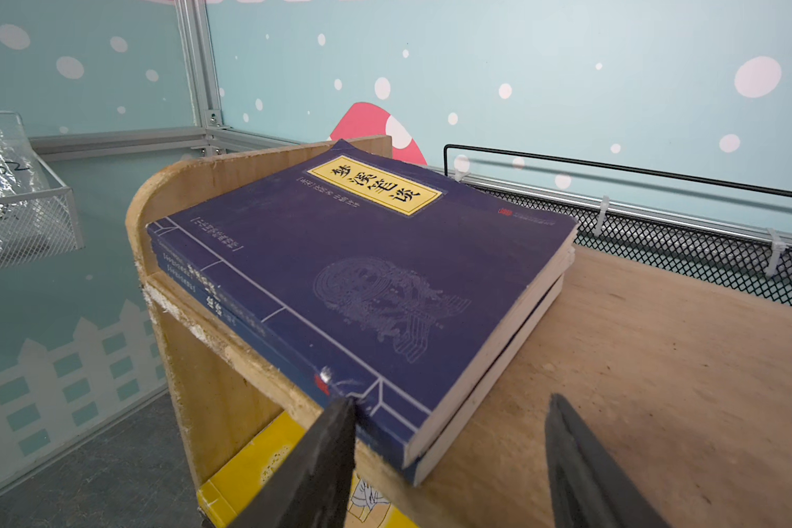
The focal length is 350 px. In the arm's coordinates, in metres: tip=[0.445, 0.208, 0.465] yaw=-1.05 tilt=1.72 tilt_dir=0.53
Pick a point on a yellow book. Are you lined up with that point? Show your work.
Yellow book: at (376, 525)
Where the gripper would land, going straight down: (438, 488)
Error right in the picture ≈ -0.032 m
Error up in the picture ≈ 0.087 m (as if seen from straight overhead; perspective puts the point's pixel below the landing spot)
Picture right, in the arm's axes = (cos(yaw), sin(yaw)) = (cos(-1.05), sin(-1.05)) = (0.498, -0.867)
Picture up, in the arm's axes = (-sin(yaw), cos(yaw)) = (0.867, 0.498)
Move = error right · picture right + error up · picture up = -0.032 · (0.498, -0.867) + 0.087 · (0.867, 0.498) = (0.059, 0.071) m
New position = tip + move = (0.445, 0.208) + (0.059, 0.071) = (0.504, 0.279) m
Distance to move = √(0.059² + 0.071²) = 0.092 m
Lined up (within 0.02 m)? 0.092 ≥ 0.02, so no
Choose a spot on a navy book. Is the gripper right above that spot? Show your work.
Navy book: at (376, 274)
Where the gripper would land, going straight down: (438, 488)
Error right in the picture ≈ -0.029 m
Error up in the picture ≈ 0.059 m
Picture right, in the arm's axes = (cos(yaw), sin(yaw)) = (cos(-1.05), sin(-1.05)) = (0.498, -0.867)
Picture up, in the arm's axes = (-sin(yaw), cos(yaw)) = (0.867, 0.498)
Move = error right · picture right + error up · picture up = -0.029 · (0.498, -0.867) + 0.059 · (0.867, 0.498) = (0.037, 0.055) m
New position = tip + move = (0.445, 0.208) + (0.037, 0.055) = (0.482, 0.263) m
Distance to move = √(0.037² + 0.055²) = 0.066 m
Lined up (within 0.02 m)? 0.066 ≥ 0.02, so no
